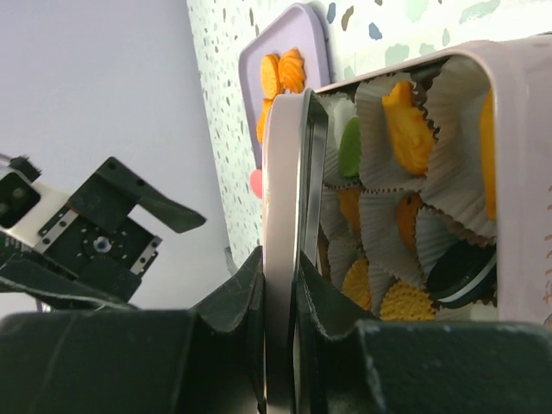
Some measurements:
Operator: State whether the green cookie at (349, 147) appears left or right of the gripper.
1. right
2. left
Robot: 1
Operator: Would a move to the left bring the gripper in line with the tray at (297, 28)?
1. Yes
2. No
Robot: 2
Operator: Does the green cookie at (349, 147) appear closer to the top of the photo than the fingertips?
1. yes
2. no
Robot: 1
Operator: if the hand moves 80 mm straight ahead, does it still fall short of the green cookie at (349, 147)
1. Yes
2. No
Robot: 1
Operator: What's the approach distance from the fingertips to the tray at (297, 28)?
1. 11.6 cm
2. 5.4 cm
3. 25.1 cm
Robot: 3
